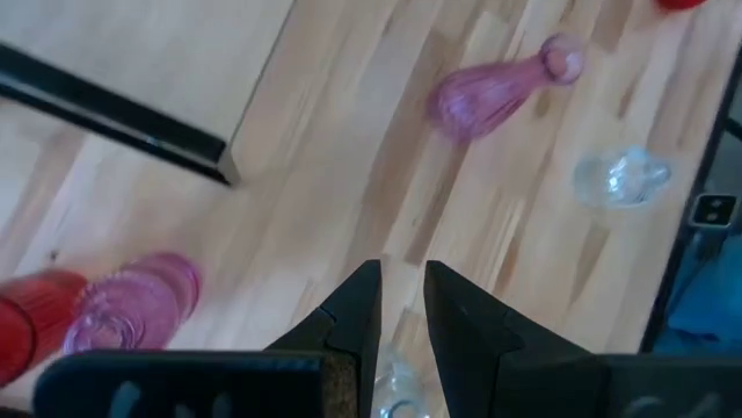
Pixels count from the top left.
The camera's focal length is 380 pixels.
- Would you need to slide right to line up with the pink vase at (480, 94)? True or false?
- True.
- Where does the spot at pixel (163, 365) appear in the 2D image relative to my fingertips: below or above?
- In the 2D image, the spot at pixel (163, 365) is below the fingertips.
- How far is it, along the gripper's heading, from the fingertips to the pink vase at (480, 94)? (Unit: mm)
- It's 240 millimetres.
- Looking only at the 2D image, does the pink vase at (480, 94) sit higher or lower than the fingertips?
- In the 2D image, the pink vase at (480, 94) appears higher than the fingertips.
